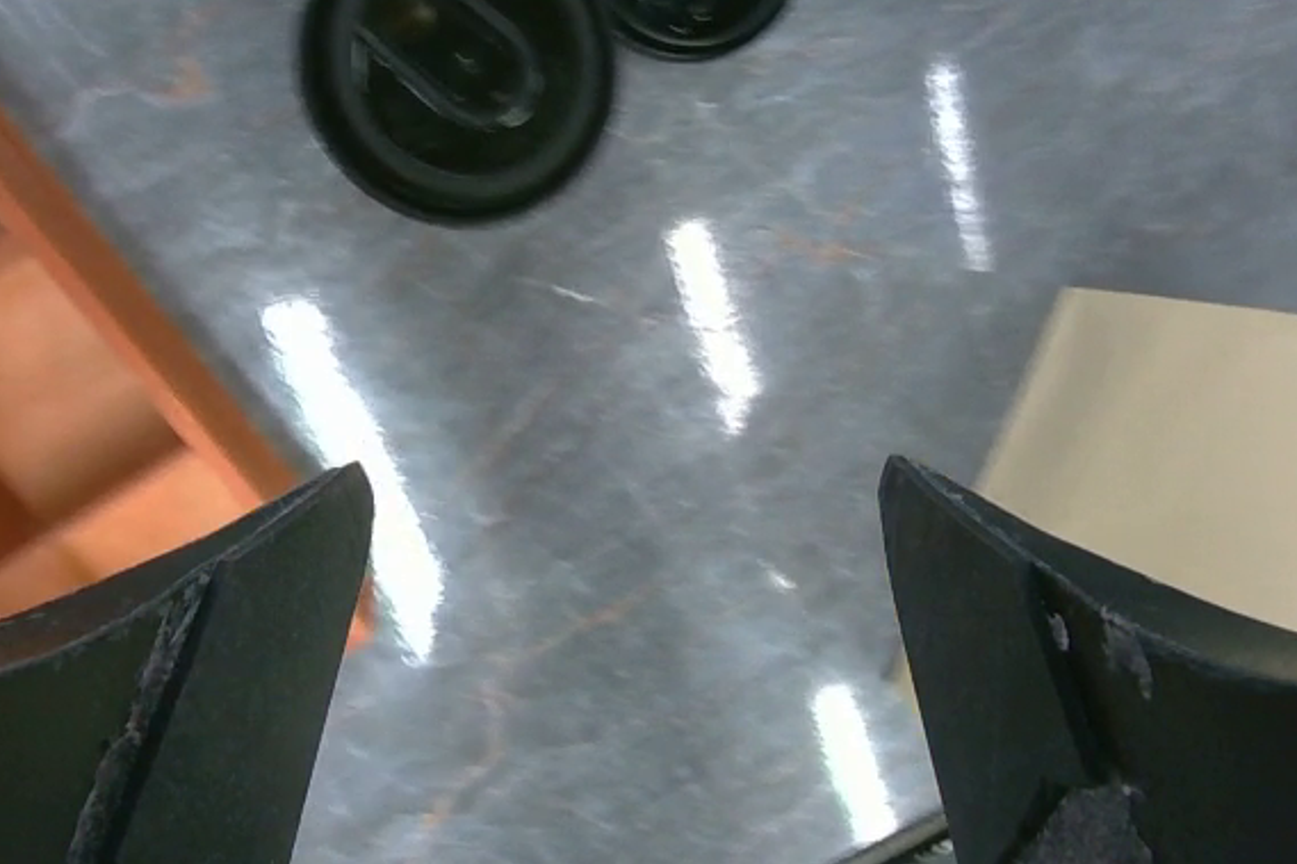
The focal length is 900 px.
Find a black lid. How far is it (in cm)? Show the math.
Position in the image: (454, 35)
Edges: (302, 59), (612, 59)
Span in pixels = 612 - 302 = 310 px
Real span ≈ 8.3 cm
Distance = focal length × real span / span in pixels = 900 × 8.3 / 310 = 24.1 cm
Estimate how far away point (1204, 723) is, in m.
0.066
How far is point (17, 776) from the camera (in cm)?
6.4
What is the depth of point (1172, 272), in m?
0.432
